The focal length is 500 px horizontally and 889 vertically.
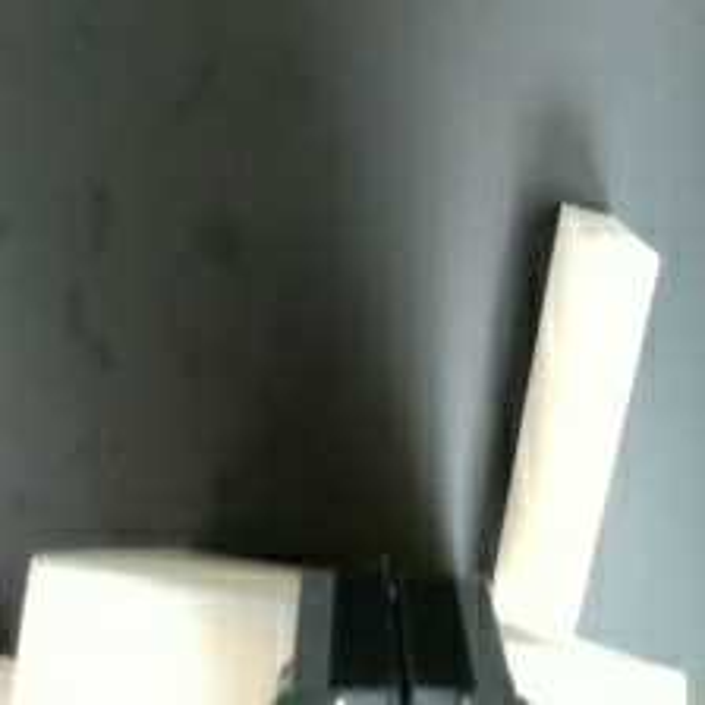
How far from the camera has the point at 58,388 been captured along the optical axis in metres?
0.19

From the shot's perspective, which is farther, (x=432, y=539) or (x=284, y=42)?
(x=432, y=539)

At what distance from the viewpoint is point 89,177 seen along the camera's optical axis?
6.97 inches

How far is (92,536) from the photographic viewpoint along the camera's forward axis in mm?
209

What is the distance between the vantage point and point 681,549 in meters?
0.22

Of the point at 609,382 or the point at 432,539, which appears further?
the point at 432,539

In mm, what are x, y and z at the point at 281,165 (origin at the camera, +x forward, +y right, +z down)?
(178, -27, -37)

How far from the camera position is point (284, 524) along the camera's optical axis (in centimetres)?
21.0

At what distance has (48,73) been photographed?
0.555ft

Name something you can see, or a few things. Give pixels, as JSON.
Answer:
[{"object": "white slab", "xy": [158, 624]}]

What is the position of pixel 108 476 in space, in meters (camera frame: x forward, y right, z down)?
(0.203, -0.101, 0.030)

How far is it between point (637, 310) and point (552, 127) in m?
0.05

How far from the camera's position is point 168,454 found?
0.20 metres

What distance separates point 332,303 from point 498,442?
77 mm

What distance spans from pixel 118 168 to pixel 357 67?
8.7 centimetres

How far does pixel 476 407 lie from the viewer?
0.20 m

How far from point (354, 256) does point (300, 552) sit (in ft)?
0.26
